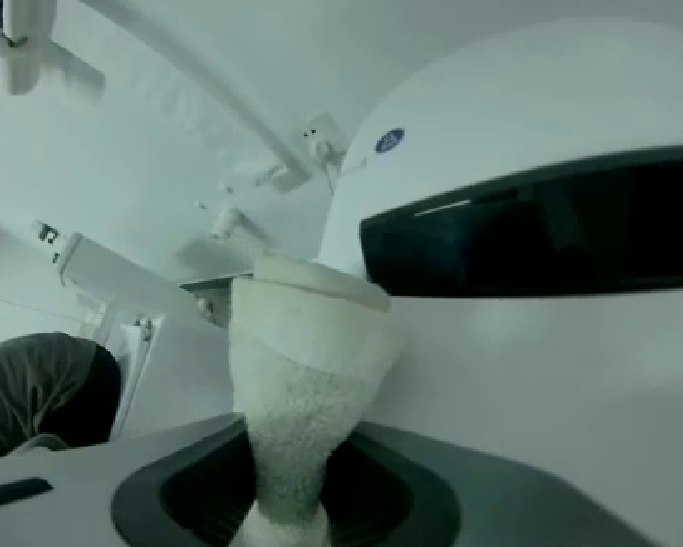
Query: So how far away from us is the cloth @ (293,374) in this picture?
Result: 70 mm or so.
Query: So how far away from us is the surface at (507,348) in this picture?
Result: 90 mm or so.
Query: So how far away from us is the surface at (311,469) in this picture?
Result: 75 mm or so.
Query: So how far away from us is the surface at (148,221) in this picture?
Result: 742 mm or so.
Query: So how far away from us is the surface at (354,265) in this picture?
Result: 145 mm or so.
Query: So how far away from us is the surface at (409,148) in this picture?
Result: 143 mm or so.
